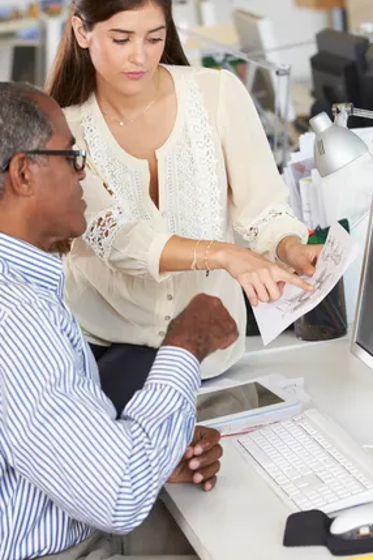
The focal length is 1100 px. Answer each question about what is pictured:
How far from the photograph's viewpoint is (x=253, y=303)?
1860mm

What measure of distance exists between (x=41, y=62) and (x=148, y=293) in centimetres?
387

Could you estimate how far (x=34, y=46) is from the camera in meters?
5.82

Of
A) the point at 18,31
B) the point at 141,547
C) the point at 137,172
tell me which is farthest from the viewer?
the point at 18,31

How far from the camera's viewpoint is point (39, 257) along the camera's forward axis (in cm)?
156

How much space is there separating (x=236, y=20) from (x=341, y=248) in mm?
3054

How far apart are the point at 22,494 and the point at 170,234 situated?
28.2 inches

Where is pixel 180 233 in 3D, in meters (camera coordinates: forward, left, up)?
(2.18, 0.01, 0.09)

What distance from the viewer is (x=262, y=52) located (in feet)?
12.3

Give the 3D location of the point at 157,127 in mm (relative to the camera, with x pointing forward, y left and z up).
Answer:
(2208, 59, 304)

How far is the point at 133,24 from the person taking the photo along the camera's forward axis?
2.01 m

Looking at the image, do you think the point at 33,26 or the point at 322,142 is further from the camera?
the point at 33,26

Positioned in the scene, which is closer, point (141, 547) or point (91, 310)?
point (141, 547)

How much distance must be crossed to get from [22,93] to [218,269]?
63cm

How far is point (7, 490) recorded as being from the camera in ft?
4.97

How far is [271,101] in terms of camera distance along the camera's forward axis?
4.08 meters

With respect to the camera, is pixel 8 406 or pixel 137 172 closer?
pixel 8 406

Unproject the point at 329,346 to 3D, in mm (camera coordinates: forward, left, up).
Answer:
(2296, -297, -138)

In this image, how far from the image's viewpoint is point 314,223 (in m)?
2.45

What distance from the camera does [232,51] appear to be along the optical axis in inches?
124

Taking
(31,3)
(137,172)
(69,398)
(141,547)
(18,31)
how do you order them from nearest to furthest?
(69,398), (141,547), (137,172), (18,31), (31,3)

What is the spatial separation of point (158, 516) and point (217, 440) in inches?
7.3

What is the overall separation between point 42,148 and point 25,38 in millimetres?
5299
